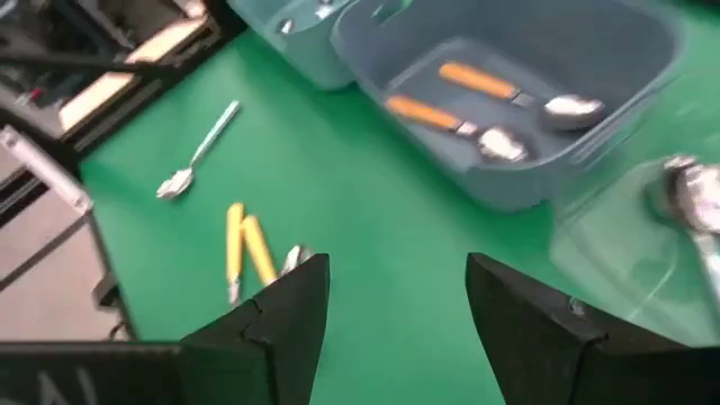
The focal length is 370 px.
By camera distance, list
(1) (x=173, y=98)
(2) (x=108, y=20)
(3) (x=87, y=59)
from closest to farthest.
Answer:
(3) (x=87, y=59) < (1) (x=173, y=98) < (2) (x=108, y=20)

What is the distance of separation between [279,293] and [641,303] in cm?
33.1

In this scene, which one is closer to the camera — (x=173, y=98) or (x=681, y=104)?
(x=681, y=104)

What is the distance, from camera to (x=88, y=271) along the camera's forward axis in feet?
1.664

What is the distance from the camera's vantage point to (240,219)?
44.4 cm

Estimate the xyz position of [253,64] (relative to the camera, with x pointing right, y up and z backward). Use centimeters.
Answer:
(-17.0, 22.2, -57.9)

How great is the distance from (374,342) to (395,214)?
0.433ft

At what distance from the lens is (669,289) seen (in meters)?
0.290

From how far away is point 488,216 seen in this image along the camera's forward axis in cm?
36.2

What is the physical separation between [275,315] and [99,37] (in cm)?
296.8

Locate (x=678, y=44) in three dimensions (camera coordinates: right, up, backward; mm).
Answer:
(222, 111, -252)

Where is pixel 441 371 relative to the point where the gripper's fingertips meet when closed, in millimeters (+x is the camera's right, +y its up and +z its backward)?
(59, -127, -206)

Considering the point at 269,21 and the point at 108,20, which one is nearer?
the point at 269,21

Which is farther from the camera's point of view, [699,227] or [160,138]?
[160,138]

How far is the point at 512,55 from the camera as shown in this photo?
418 millimetres

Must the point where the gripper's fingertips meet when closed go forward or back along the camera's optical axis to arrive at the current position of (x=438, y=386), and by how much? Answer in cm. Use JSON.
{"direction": "forward", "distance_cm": 20.1}

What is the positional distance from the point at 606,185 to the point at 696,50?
0.186 meters

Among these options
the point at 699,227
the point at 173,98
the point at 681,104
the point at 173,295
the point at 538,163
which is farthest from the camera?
the point at 173,98

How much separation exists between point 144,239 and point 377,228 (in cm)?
32.0

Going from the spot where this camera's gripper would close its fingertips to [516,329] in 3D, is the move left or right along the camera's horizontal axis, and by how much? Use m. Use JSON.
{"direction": "right", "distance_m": 0.023}

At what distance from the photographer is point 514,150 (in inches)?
14.86

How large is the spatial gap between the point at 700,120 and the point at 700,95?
32 millimetres

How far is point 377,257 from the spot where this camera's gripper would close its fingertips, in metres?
0.272

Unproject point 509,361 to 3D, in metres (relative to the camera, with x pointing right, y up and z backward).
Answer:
(0.034, -0.036, -0.082)

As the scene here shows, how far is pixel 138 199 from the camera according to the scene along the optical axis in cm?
52.0

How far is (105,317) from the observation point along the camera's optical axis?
45.4cm

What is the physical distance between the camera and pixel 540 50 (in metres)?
0.381
